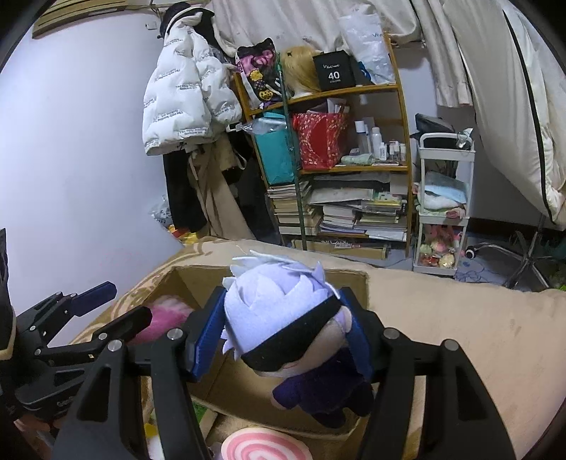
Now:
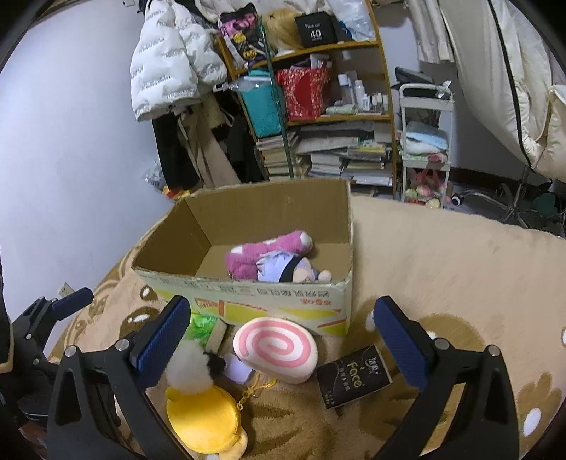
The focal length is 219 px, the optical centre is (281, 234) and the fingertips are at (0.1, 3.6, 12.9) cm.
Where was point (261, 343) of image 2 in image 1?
[251, 455]
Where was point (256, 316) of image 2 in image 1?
[249, 422]
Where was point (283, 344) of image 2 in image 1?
[276, 458]
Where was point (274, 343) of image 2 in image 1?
[266, 456]
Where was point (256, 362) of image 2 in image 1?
out of view
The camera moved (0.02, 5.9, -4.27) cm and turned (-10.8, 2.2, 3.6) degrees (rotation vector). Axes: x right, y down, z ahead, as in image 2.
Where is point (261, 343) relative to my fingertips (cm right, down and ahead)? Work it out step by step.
Match in image 1: (251, 455)
Lens distortion: too large to triangulate
Estimated depth ≈ 18.1 cm
Right of the camera ≈ -1.9 cm
Down from the camera ≈ 9.9 cm
From the fingertips = (right, down, depth) − fingertips = (-1.9, 9.9, 18.1) − (0.1, 3.6, 12.9) = (-2.0, 6.3, 5.2) cm
Between the fingers? no
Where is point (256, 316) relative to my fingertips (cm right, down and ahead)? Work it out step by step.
Match in image 1: (249, 422)
Lens distortion: too large to triangulate
Estimated depth ≈ 21.5 cm
Right of the camera ≈ -2.6 cm
Down from the camera ≈ 8.5 cm
From the fingertips = (right, down, depth) − fingertips = (-2.6, 8.5, 21.5) − (0.1, 3.6, 12.9) = (-2.7, 4.9, 8.6) cm
Between the fingers? no
